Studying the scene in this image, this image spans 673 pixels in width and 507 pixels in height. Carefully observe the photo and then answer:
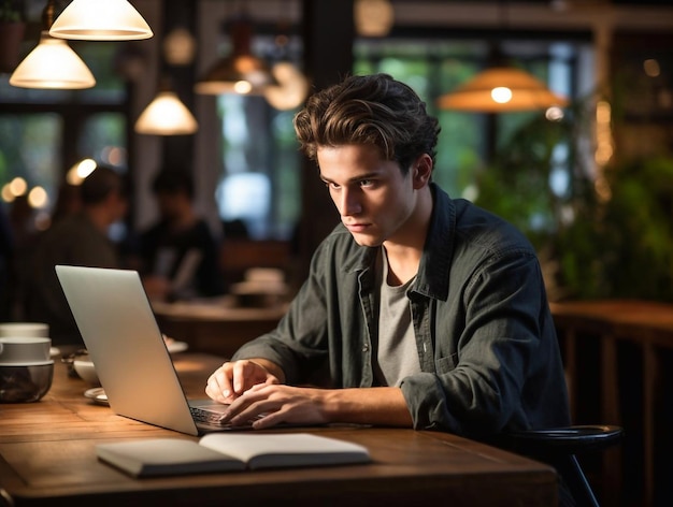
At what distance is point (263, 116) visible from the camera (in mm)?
18355

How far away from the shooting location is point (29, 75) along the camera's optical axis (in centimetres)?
484

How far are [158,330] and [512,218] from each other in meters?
7.38

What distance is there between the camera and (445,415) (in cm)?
320

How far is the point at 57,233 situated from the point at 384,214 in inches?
193

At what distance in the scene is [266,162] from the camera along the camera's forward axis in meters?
18.4

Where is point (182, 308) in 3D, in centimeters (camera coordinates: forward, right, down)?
(871, -81, 29)

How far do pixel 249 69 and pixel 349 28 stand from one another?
87 centimetres

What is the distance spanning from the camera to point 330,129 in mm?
3548

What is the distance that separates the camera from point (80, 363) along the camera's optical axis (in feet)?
14.0

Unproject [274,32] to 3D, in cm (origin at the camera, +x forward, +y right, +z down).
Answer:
(1777, -66, -236)

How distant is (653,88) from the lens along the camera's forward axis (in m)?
17.2

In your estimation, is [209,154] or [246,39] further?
[209,154]

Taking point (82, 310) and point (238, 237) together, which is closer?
point (82, 310)

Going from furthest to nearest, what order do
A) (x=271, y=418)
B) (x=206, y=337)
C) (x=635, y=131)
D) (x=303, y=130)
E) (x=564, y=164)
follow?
(x=635, y=131) → (x=564, y=164) → (x=206, y=337) → (x=303, y=130) → (x=271, y=418)

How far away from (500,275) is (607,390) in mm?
3884

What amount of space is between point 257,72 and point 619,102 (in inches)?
95.6

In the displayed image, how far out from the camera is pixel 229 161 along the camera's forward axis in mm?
18230

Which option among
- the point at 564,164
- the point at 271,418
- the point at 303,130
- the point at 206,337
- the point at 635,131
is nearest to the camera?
the point at 271,418

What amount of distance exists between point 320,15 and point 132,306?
529 cm

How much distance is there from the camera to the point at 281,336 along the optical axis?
4.24 m

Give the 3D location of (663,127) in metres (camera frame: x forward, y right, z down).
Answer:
(17.31, 3.41, -1.31)

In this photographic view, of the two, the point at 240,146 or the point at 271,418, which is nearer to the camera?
the point at 271,418
